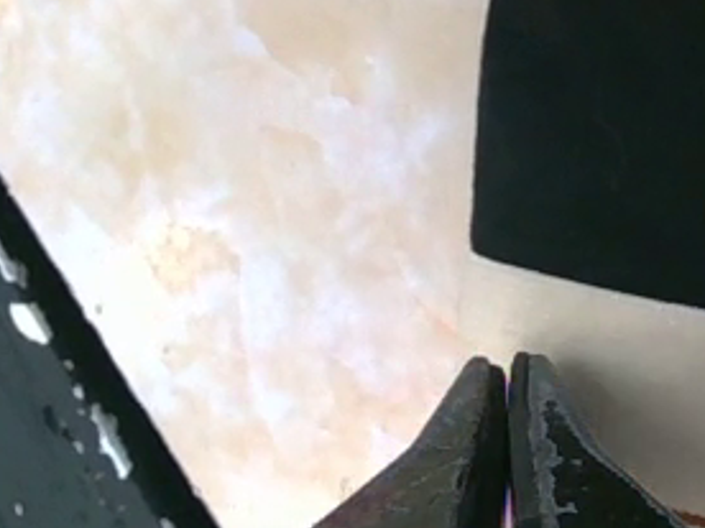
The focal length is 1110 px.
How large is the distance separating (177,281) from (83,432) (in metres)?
0.043

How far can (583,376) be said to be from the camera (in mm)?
168

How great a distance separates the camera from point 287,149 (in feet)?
0.692

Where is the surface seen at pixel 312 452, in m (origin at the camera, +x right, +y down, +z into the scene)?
(-0.007, 0.036, 0.216)

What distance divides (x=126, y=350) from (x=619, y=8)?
0.128 m

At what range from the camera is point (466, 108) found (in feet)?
0.619

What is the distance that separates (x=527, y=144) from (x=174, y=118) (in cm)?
8.1

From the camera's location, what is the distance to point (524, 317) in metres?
0.175

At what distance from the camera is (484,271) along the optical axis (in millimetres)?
181

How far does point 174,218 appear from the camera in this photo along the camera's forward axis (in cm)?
22.8

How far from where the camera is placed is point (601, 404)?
166 mm

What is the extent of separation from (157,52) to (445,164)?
0.068 meters

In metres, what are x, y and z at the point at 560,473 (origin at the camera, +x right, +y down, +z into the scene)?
(0.019, 0.019, 0.100)

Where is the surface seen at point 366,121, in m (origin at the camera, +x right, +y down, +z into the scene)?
(0.003, -0.026, 0.201)

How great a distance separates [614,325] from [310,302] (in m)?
0.066

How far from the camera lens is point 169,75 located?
22.5cm

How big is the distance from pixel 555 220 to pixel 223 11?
83 mm

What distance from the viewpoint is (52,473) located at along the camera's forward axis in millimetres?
254
